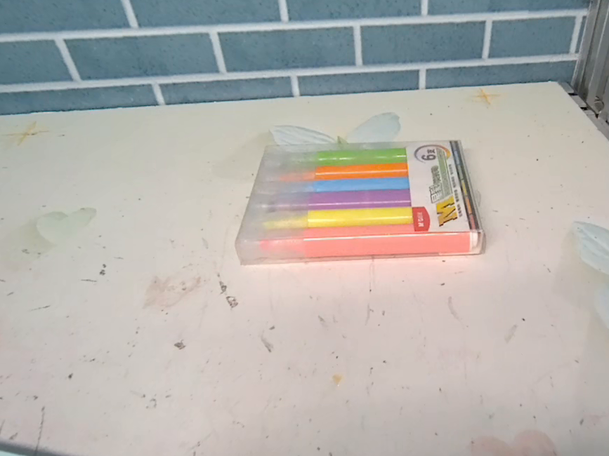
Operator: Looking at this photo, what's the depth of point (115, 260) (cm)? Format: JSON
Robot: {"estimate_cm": 31.0}
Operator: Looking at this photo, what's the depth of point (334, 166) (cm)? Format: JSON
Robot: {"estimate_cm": 32.5}
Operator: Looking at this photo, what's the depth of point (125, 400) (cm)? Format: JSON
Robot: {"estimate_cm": 23.6}
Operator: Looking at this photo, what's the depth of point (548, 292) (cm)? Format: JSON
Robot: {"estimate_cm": 23.9}
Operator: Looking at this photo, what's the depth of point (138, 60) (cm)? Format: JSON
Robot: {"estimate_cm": 47.7}
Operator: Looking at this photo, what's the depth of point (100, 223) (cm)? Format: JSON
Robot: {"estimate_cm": 34.1}
